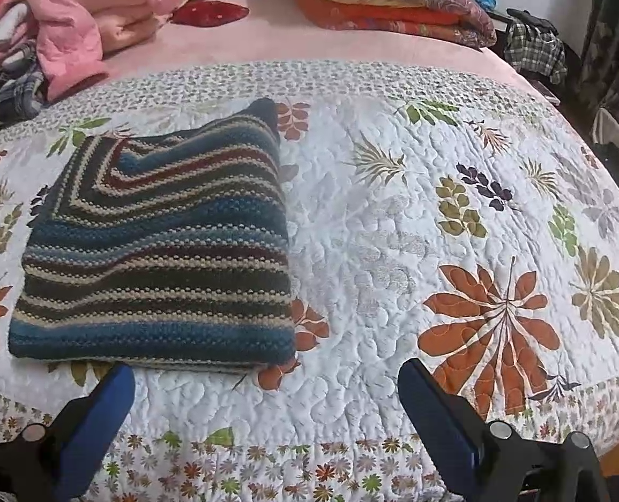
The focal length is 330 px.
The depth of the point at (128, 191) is 0.278 metres.
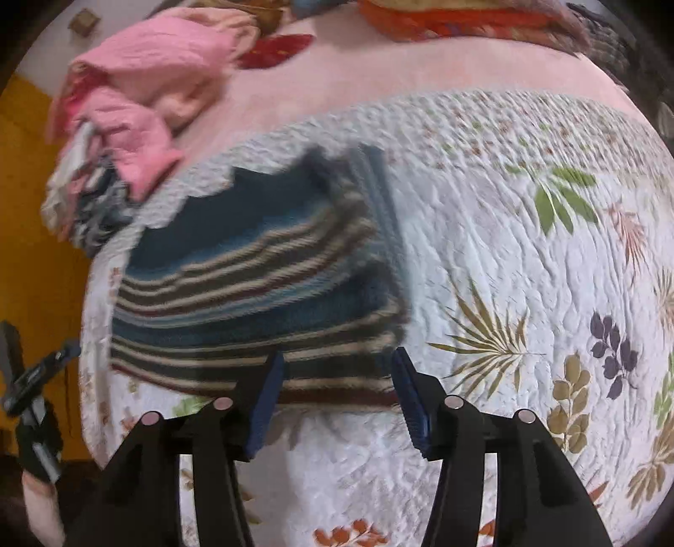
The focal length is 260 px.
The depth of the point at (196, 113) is 0.507 metres.
